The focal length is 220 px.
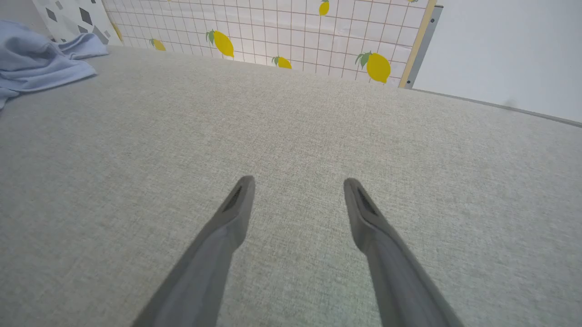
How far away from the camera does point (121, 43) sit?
1018 mm

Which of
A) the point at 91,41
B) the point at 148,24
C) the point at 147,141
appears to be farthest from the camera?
the point at 148,24

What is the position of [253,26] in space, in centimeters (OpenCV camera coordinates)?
(-13.4, -48.1, 78.5)

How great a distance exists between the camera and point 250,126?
0.208m

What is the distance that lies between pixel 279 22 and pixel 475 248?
0.824m

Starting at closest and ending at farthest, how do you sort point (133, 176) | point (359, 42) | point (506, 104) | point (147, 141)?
point (133, 176) < point (147, 141) < point (359, 42) < point (506, 104)

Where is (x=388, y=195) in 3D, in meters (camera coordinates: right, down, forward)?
(0.068, 0.023, 0.155)

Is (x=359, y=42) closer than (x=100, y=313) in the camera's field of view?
No

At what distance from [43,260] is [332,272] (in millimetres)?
166

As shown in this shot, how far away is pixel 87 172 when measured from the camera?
16.5cm

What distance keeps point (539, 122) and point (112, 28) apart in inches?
56.88

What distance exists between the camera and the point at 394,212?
145 millimetres

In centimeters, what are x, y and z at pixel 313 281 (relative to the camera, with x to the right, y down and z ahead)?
(1.2, 6.2, 11.6)

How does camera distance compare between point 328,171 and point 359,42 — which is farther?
point 359,42

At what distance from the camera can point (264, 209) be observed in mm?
145

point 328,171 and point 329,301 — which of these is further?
point 328,171

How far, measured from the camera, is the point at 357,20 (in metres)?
0.672

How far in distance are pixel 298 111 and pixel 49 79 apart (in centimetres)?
30.7

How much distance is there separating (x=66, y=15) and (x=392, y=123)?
5.206 feet

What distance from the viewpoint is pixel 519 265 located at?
4.78 inches

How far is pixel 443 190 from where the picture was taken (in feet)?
0.523

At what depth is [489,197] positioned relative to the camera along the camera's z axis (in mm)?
157

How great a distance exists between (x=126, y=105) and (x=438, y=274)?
300 mm
